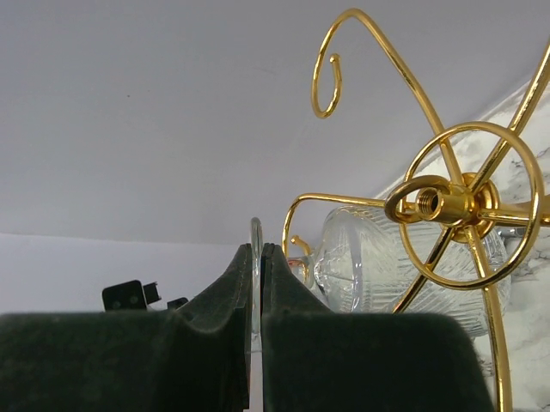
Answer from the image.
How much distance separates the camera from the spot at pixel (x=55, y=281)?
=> I'd say 843 mm.
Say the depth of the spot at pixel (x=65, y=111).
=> It's about 476 mm away.
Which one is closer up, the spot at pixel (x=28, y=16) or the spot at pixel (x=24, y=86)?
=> That's the spot at pixel (x=28, y=16).
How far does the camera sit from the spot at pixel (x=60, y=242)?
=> Somewhere near 884 mm.
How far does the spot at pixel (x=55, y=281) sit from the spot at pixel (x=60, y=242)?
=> Best guess: 103 mm.
